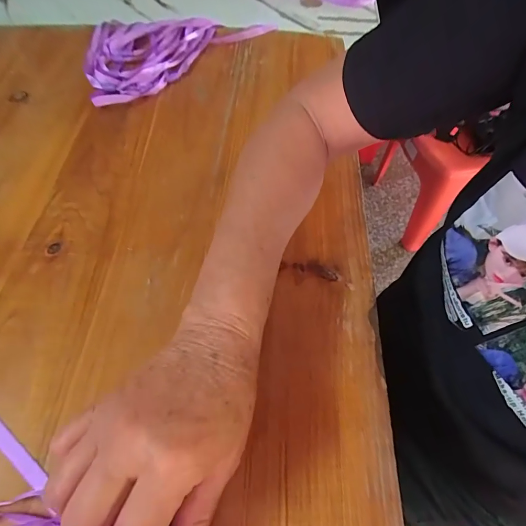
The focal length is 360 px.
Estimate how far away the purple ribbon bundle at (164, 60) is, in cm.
47.1
